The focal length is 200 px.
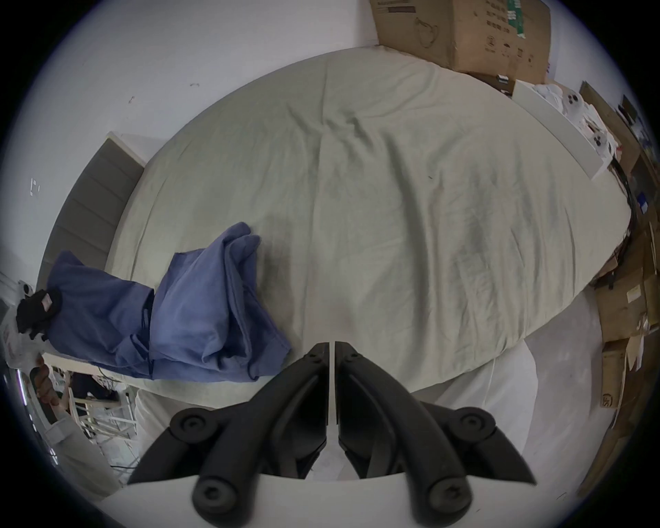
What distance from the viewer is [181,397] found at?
0.177 meters

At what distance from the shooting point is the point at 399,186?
19.2 centimetres

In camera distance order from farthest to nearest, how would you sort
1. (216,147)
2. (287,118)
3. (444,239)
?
(216,147) → (287,118) → (444,239)

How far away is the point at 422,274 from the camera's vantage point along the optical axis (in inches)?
6.19

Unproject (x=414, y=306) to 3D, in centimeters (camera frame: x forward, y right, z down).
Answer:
(15.1, 7.1, 3.5)

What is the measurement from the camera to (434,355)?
0.133m

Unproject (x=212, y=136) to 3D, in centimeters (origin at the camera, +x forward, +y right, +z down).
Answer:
(40.8, -33.2, -36.1)

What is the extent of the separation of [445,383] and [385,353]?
65 mm

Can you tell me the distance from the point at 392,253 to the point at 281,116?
0.375 metres

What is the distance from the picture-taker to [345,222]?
19.4 centimetres

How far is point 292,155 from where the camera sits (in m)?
0.257

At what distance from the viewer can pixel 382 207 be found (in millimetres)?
189

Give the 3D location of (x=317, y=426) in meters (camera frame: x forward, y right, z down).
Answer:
(0.071, -0.006, 0.076)

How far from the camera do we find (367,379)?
6.8cm

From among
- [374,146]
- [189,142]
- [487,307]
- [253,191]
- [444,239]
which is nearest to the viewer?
[487,307]

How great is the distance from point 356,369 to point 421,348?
0.092 m

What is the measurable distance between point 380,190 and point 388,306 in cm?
12.1

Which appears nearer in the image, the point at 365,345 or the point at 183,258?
the point at 365,345

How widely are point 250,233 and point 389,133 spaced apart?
9.14 inches

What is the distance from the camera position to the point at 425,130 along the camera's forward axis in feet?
0.705

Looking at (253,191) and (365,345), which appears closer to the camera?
(365,345)

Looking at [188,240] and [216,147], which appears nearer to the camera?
[188,240]

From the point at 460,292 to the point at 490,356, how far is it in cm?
6.8
